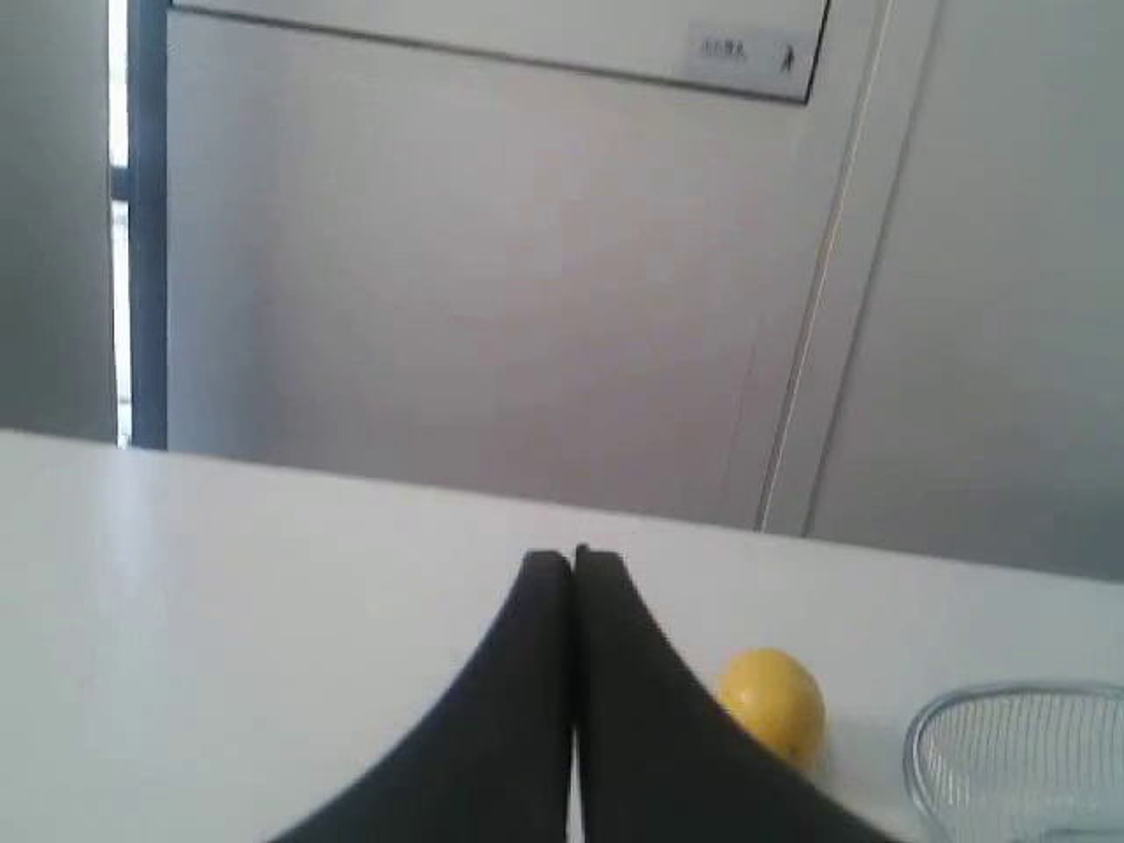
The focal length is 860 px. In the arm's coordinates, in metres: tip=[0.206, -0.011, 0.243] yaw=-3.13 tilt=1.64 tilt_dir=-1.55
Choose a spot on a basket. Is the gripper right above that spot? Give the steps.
Basket: pixel (1028, 708)
Where the gripper would land: below the picture
Error right in the picture ≈ 0.278 m
Error up in the picture ≈ 0.281 m
Picture right, in the arm's axes = (cos(yaw), sin(yaw)) = (cos(-3.13), sin(-3.13)) = (-1.000, -0.012)
Picture up, in the arm's axes = (-sin(yaw), cos(yaw)) = (0.012, -1.000)
Move = error right × picture right + error up × picture up = 0.278 × (-1.000, -0.012) + 0.281 × (0.012, -1.000) = (-0.275, -0.284) m
New position = tip + move = (0.206, -0.011) + (-0.275, -0.284) = (-0.069, -0.295) m
Length of the move = √((-0.275)² + (-0.284)²) = 0.395 m
Lined up (within 0.02 m)? 0.395 ≥ 0.02, so no
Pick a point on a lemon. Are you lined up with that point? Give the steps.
Lemon: pixel (773, 705)
Where the gripper would land: below the picture
Error right in the picture ≈ 0.145 m
Error up in the picture ≈ 0.272 m
Picture right, in the arm's axes = (cos(yaw), sin(yaw)) = (cos(-3.13), sin(-3.13)) = (-1.000, -0.012)
Picture up, in the arm's axes = (-sin(yaw), cos(yaw)) = (0.012, -1.000)
Move = error right × picture right + error up × picture up = 0.145 × (-1.000, -0.012) + 0.272 × (0.012, -1.000) = (-0.142, -0.274) m
New position = tip + move = (0.206, -0.011) + (-0.142, -0.274) = (0.064, -0.285) m
Length of the move = √((-0.142)² + (-0.274)²) = 0.309 m
Lined up (within 0.02 m)? 0.309 ≥ 0.02, so no
